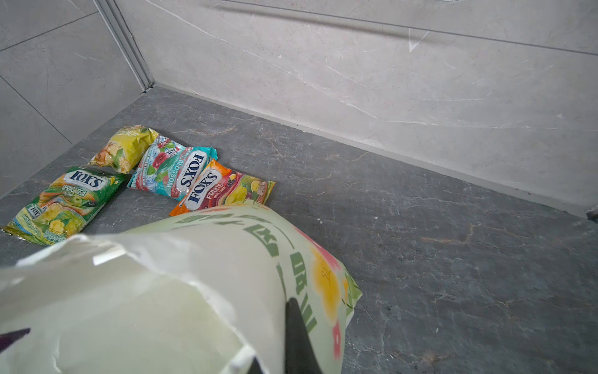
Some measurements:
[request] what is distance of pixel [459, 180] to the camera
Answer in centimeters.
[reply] 43.9 cm
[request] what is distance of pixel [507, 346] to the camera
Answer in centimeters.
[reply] 28.8 cm
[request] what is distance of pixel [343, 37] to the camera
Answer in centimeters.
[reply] 37.8 cm
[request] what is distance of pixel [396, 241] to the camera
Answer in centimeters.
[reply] 37.0 cm
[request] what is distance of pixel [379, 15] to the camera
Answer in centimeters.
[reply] 33.5 cm
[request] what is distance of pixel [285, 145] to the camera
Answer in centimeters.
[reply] 50.5 cm
